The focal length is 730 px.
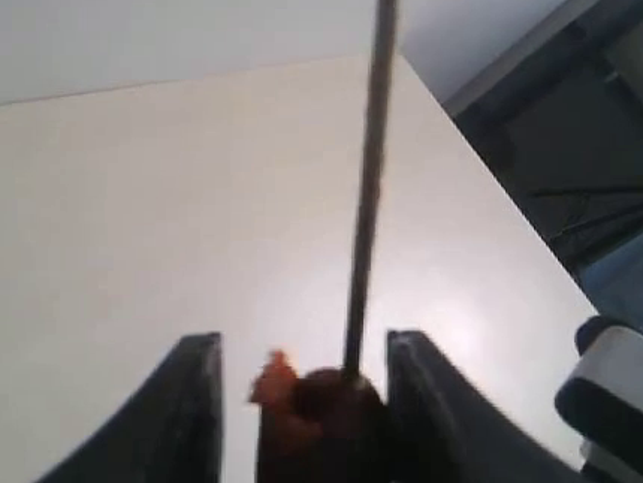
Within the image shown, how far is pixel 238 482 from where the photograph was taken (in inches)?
18.04

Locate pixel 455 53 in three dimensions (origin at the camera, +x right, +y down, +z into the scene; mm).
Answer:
(210, -296, 1147)

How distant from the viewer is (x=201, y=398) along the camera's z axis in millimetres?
107

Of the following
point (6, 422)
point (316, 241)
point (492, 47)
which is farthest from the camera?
point (492, 47)

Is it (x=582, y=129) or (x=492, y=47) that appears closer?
(x=492, y=47)

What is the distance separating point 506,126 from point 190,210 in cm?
220.9

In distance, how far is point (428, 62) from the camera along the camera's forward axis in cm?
109.3

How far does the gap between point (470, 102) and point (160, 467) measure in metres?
1.438

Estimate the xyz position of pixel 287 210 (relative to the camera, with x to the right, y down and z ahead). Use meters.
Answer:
(-0.029, -0.027, 0.627)

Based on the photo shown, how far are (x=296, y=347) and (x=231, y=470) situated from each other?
11.4cm

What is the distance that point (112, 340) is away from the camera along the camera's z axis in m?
0.455

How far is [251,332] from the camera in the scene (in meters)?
0.528

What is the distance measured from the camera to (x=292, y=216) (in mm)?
628

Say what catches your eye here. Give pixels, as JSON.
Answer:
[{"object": "skewer", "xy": [371, 133]}]

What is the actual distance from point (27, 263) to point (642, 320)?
80.41 inches

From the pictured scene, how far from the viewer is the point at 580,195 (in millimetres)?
2727

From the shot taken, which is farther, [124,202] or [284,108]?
[284,108]

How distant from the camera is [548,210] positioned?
2807 mm
